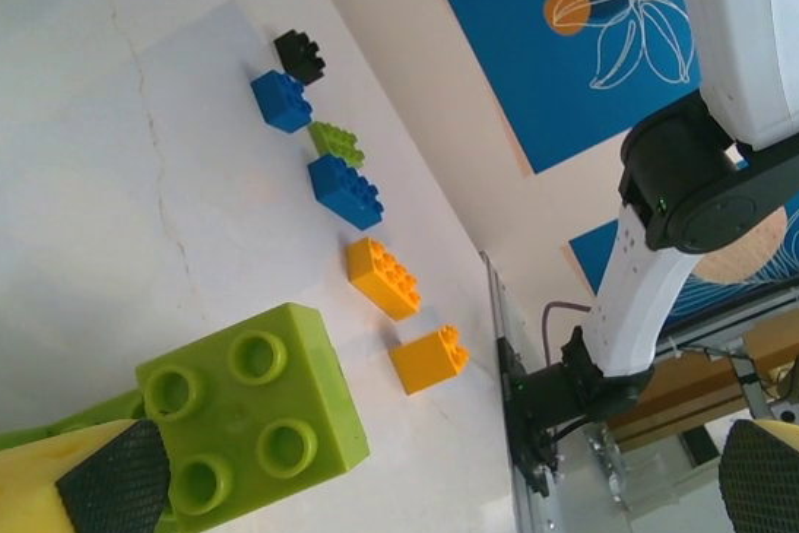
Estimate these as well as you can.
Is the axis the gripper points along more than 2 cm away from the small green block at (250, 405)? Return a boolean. True
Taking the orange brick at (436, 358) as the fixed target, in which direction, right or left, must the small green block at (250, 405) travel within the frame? Right.
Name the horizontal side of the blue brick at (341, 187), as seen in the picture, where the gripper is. Right.
